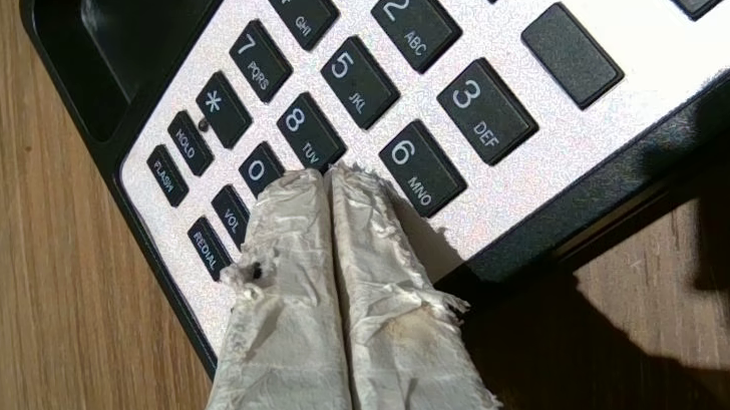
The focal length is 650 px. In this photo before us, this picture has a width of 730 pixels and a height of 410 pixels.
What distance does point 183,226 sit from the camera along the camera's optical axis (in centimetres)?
15.6

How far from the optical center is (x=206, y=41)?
14.2cm

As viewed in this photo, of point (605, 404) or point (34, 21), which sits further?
point (34, 21)

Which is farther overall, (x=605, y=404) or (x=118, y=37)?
(x=118, y=37)

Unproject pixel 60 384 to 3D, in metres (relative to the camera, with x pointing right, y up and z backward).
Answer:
(-0.123, -0.073, -0.242)

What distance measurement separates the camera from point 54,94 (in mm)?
237

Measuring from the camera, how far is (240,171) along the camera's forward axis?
0.461 ft

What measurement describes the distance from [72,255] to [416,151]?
6.87 inches

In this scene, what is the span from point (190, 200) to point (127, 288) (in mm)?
85

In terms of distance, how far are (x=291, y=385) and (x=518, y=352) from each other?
0.292ft

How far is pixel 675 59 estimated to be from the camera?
0.09 metres

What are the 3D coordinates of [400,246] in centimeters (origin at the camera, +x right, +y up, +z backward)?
(0.5, -0.6, -10.0)

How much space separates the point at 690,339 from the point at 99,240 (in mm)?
186

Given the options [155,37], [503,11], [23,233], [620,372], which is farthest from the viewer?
[23,233]

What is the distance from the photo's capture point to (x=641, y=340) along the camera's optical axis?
0.459ft

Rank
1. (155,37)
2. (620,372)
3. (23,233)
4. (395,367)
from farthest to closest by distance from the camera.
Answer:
1. (23,233)
2. (155,37)
3. (620,372)
4. (395,367)

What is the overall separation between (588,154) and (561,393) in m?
0.07

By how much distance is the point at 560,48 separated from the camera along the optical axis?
0.10m

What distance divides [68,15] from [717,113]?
0.583 ft

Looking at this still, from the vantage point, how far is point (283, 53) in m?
0.13

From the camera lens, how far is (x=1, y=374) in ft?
0.86

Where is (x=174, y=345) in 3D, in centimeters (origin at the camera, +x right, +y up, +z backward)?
(-6.5, -4.8, -21.0)

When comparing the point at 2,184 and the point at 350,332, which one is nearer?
the point at 350,332
